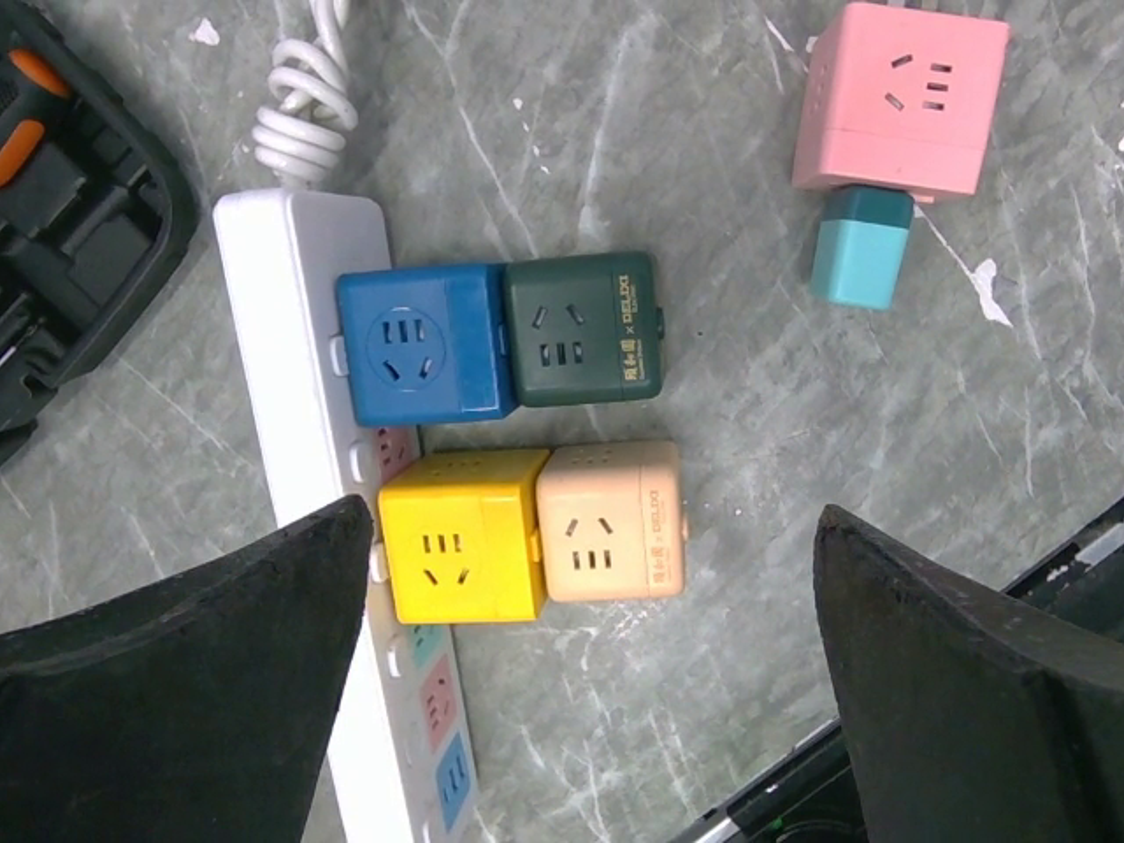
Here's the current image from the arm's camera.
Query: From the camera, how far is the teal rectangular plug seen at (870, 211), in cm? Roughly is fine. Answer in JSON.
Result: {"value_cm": 29}
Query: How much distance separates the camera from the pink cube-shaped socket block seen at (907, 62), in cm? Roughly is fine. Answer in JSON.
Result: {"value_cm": 27}
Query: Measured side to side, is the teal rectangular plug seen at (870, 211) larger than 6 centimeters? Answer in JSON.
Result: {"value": false}
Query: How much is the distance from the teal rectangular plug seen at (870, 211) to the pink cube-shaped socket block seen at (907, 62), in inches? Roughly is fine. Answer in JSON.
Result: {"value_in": 2}
